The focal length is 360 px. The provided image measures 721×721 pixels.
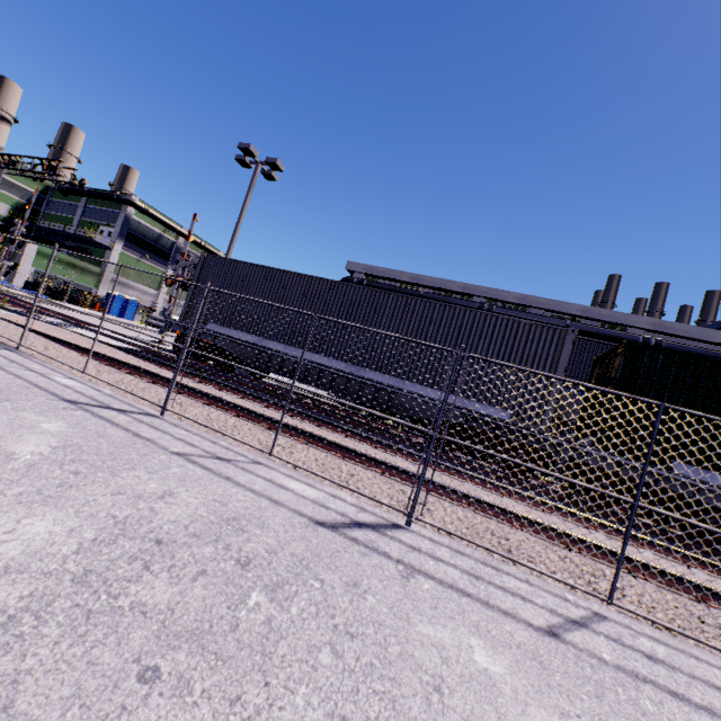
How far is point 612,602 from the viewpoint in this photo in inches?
141

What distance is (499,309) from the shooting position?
25266 mm

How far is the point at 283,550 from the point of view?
291 cm

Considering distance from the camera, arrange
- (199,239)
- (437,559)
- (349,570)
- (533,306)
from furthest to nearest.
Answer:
(199,239)
(533,306)
(437,559)
(349,570)

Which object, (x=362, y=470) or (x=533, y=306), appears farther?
(x=533, y=306)

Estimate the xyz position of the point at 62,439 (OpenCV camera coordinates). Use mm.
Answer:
(-3064, 817, 3707)

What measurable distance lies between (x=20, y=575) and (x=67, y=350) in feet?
24.1

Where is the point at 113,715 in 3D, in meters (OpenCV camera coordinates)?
(-1.14, 1.64, 1.66)

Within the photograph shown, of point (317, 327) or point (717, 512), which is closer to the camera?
point (717, 512)

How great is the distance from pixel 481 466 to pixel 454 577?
6.36 m

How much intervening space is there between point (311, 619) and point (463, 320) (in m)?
8.57

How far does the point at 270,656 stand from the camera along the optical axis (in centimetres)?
204

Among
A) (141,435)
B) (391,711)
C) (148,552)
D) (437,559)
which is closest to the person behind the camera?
(391,711)

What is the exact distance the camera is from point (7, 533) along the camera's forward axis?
248cm

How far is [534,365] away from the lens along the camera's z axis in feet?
29.7

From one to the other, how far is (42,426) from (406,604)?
4.11 meters

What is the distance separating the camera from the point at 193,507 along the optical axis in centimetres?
315

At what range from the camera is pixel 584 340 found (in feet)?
57.0

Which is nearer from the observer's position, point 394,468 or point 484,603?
point 484,603

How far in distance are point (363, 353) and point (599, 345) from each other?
1305 cm

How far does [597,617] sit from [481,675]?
207cm

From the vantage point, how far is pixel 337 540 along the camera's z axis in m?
3.39

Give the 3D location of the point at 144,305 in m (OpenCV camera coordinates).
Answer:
(-30.09, -7.62, 50.28)
